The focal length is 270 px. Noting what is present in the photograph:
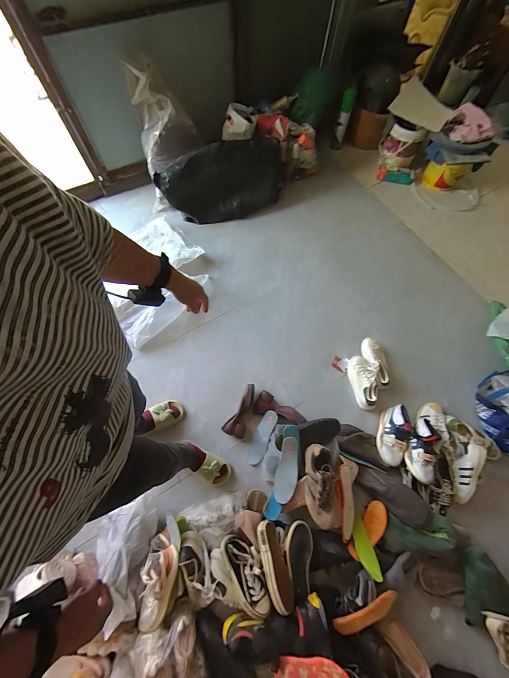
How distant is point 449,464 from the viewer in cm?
106.9

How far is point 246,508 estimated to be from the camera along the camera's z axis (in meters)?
1.011

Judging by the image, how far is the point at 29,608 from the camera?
13.55 inches

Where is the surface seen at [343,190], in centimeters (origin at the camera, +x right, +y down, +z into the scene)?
(59.9, -99.2, 178.8)

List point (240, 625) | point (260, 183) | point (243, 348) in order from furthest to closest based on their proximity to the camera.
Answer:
point (260, 183) → point (243, 348) → point (240, 625)

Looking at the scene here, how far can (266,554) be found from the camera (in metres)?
0.901

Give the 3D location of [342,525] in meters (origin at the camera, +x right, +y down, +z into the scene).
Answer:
(0.319, 0.679, 0.970)

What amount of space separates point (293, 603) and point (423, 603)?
492mm

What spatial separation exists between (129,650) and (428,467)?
44.95 inches

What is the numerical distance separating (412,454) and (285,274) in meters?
1.008

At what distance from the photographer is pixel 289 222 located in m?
1.544

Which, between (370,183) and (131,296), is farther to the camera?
(370,183)

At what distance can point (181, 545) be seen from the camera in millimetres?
888

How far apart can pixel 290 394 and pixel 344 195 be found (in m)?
1.326

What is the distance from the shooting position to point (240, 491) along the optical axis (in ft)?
3.511

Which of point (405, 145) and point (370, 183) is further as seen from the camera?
point (370, 183)

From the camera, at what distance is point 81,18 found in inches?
40.24

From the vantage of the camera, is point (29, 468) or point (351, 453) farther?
point (351, 453)

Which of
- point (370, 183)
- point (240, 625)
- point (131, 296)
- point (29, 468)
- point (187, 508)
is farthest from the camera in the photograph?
point (370, 183)

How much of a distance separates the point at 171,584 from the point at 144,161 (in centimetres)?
188.4

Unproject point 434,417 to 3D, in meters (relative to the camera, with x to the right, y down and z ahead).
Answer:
(0.774, 0.336, 1.146)

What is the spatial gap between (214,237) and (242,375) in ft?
2.607

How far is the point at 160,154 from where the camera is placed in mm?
1383
